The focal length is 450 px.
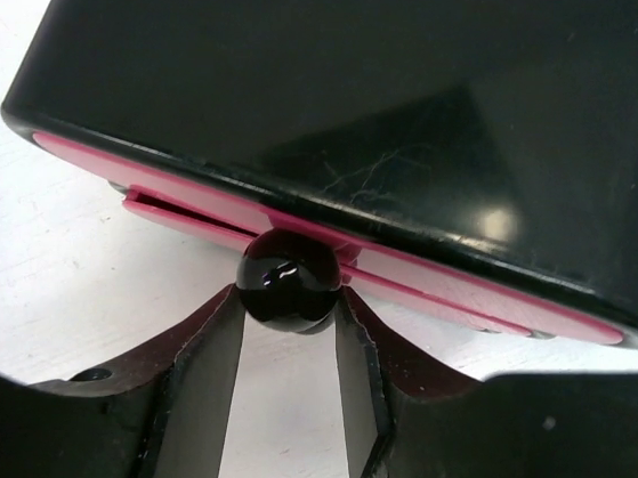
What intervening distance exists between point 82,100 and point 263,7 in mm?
51

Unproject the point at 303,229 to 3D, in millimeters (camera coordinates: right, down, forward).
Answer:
(-4, -2, 121)

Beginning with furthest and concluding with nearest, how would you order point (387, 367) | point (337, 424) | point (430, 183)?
point (337, 424)
point (430, 183)
point (387, 367)

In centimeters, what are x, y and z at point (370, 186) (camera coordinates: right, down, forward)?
(1.2, -1.2, 10.3)

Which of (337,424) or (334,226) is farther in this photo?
(337,424)

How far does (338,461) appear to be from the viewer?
26.4 centimetres

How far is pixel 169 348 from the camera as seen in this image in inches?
3.53

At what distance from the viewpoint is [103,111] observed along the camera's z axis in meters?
0.109

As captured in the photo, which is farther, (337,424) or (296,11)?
(337,424)

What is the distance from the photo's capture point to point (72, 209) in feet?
0.987

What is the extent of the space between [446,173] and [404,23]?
0.127 feet

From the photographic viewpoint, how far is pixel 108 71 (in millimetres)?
111

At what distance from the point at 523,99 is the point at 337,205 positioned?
1.94 inches

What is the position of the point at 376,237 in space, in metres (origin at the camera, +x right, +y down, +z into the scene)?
(0.013, 0.000, 0.103)

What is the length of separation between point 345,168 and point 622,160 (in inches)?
2.44

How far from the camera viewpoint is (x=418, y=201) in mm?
101

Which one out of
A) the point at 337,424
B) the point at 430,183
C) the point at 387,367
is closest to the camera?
the point at 387,367

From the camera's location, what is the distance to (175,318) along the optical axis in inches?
11.18

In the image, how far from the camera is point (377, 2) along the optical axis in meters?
0.110

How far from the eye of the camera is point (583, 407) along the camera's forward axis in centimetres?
3.3

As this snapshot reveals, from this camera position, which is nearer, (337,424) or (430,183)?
(430,183)

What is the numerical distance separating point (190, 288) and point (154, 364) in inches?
8.41

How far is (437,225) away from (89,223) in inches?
10.60
